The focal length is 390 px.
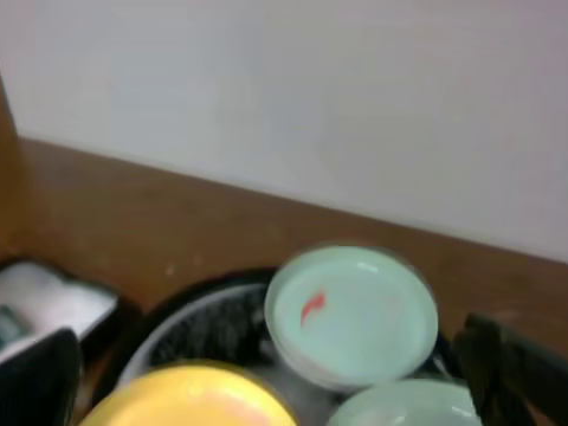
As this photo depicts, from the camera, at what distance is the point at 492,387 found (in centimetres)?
8.5

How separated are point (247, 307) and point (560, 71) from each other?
18.96 inches

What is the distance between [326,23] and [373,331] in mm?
423

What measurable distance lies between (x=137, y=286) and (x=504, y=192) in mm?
535

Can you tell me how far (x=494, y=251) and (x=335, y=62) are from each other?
0.37m

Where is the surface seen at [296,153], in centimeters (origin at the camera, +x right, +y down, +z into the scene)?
(2.0, -10.3, 66.5)

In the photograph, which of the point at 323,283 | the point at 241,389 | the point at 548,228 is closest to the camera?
the point at 241,389

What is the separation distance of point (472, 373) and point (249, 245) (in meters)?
0.49

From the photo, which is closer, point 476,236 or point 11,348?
point 11,348

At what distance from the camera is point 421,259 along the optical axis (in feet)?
1.87

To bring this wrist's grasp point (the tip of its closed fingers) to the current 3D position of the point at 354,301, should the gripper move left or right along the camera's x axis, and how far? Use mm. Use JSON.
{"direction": "right", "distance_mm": 87}

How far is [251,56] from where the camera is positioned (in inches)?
24.14

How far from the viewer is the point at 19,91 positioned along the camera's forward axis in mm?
868

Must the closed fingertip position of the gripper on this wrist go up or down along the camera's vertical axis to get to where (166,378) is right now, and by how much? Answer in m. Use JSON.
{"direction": "down", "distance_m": 0.119}

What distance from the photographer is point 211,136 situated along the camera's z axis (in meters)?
0.71

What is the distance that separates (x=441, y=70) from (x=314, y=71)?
0.18 m

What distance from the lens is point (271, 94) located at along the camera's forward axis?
63.1 centimetres

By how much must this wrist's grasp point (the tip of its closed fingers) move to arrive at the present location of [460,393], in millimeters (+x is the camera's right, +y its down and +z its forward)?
(166, 129, 262)

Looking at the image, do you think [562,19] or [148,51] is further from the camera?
[148,51]

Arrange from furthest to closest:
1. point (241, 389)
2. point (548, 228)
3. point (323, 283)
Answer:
point (548, 228)
point (323, 283)
point (241, 389)

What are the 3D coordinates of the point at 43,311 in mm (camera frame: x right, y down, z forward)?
(-263, 108, 401)

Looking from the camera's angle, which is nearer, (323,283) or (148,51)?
(323,283)

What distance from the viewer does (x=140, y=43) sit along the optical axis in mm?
679

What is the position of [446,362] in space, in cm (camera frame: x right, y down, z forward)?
(16.8, 15.6, 40.9)

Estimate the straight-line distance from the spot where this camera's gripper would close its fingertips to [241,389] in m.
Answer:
0.29

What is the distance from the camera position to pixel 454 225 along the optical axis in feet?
2.06

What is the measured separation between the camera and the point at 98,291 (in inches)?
16.87
